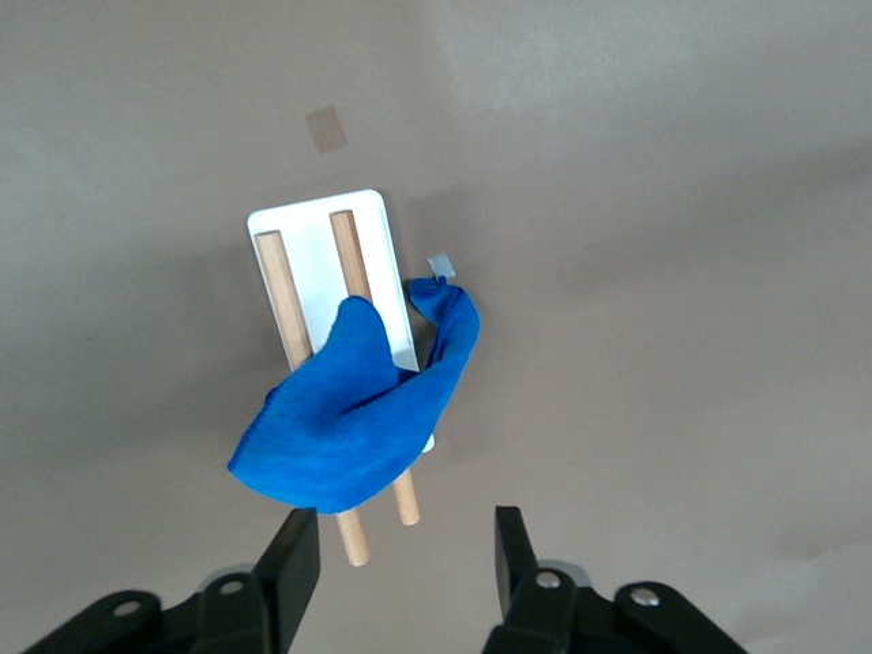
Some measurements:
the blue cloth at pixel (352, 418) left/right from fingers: 4.3 cm left
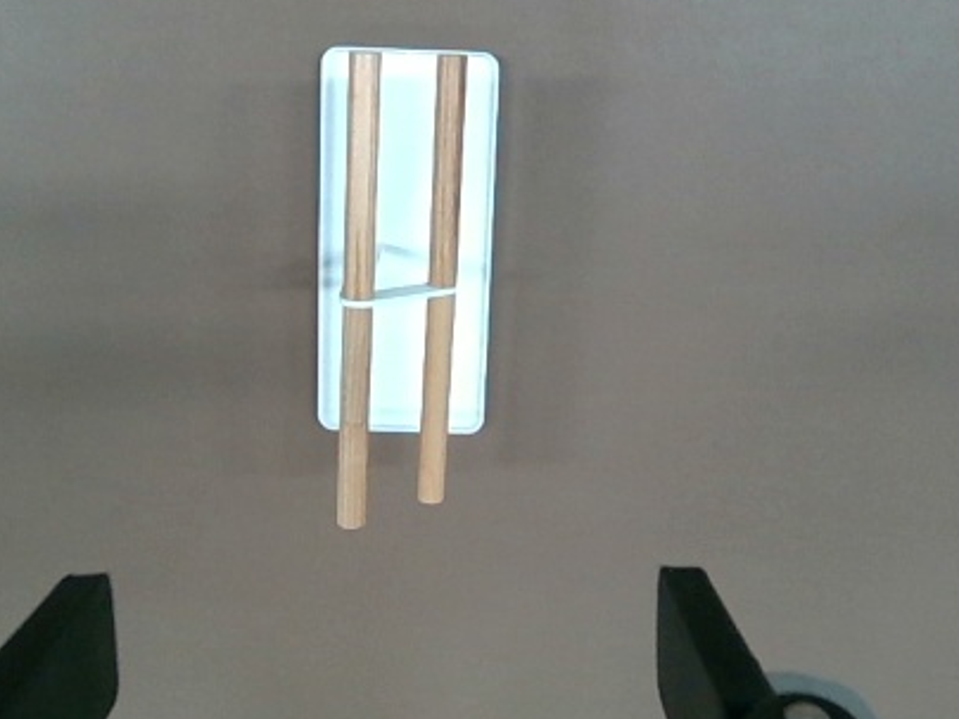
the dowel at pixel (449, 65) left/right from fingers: 1.0 cm right
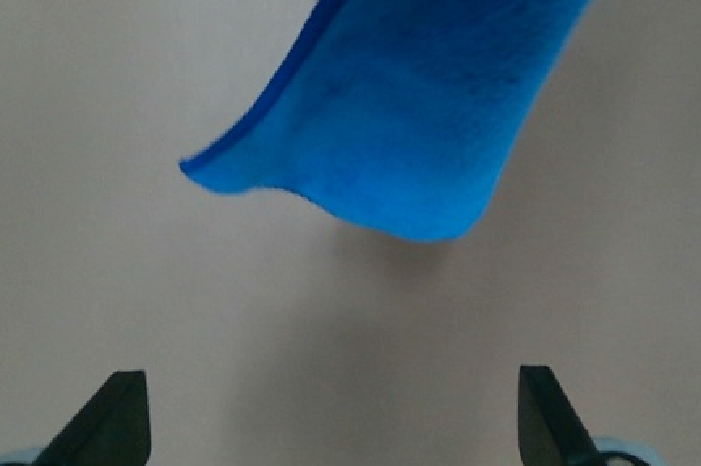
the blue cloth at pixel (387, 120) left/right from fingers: 1.5 cm right
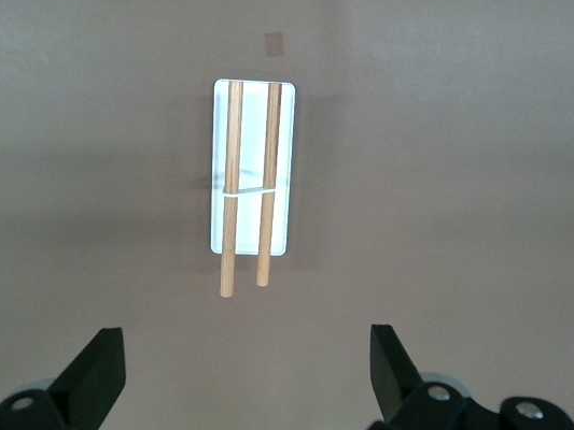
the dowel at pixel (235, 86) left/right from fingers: 3.1 cm left
